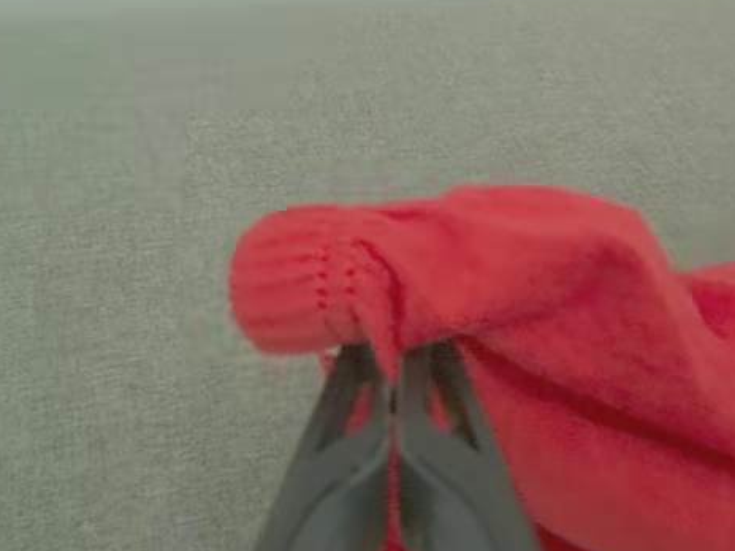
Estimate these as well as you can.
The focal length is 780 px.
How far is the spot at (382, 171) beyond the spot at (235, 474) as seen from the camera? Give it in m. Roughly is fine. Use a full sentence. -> Along the optical axis, the spot at (382, 171) is offset behind the spot at (235, 474) by 0.07 m.
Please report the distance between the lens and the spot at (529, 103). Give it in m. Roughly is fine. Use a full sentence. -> The distance from the camera to the spot at (529, 103) is 0.33 m.
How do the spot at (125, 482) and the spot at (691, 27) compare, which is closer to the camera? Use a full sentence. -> The spot at (125, 482) and the spot at (691, 27) differ in depth, and the closer of them is the spot at (125, 482).
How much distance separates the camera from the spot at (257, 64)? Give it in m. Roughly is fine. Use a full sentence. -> The depth of the spot at (257, 64) is 0.34 m.
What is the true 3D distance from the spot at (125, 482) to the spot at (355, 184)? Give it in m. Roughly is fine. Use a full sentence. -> The vector from the spot at (125, 482) to the spot at (355, 184) has a length of 0.13 m.
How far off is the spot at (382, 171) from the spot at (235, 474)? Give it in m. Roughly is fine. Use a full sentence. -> Between the spot at (235, 474) and the spot at (382, 171), the distance is 0.13 m.
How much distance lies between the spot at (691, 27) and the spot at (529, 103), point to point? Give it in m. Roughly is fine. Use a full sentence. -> The vector from the spot at (691, 27) to the spot at (529, 103) has a length of 0.13 m.
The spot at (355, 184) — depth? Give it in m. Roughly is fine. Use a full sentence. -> Relative to the camera, the spot at (355, 184) sits at a depth of 0.29 m.
